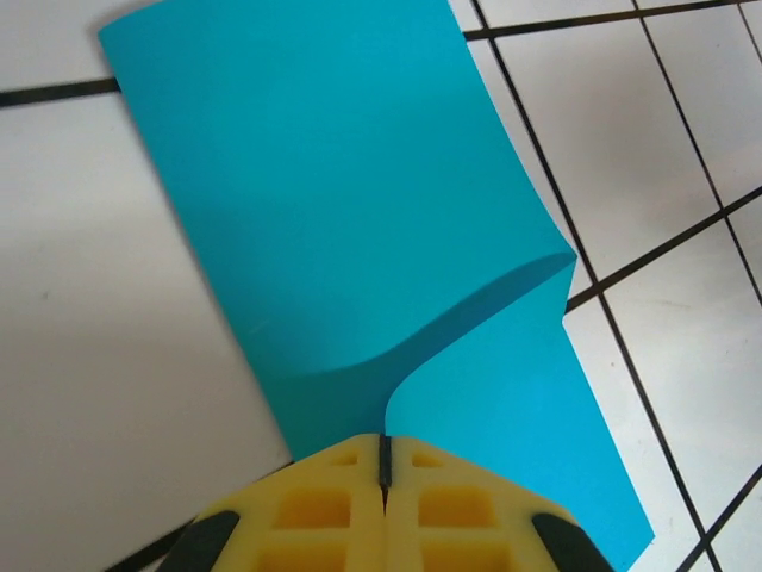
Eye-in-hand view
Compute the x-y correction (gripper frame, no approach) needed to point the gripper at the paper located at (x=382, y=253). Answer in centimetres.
0.1 to the left, then 2.3 up
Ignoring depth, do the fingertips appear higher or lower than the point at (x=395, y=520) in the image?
Higher.
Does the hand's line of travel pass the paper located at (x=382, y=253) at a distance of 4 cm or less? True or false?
True.
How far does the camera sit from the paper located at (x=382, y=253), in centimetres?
13.1
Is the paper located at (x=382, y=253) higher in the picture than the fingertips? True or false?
True.
